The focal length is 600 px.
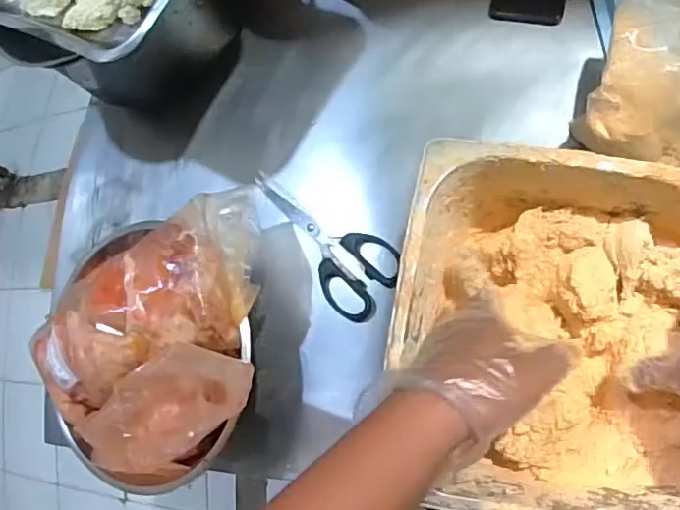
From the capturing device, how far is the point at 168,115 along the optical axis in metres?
0.699

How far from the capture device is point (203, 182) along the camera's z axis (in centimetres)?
67.7

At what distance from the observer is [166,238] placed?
543 millimetres

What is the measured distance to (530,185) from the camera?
46.0 cm

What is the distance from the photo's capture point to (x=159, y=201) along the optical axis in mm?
691

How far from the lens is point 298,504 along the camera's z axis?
1.038 ft

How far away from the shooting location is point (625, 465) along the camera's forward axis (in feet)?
1.435

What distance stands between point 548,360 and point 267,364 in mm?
316

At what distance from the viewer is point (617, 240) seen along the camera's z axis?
438 millimetres

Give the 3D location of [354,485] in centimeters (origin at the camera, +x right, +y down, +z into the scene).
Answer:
(0.4, 12.3, 31.1)

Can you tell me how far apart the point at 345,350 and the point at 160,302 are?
184 millimetres

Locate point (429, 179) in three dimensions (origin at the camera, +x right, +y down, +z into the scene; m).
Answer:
(0.063, -0.055, 0.435)

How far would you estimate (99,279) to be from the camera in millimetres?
541

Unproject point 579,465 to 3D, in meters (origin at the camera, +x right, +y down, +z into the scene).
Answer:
(0.188, 0.169, 0.434)
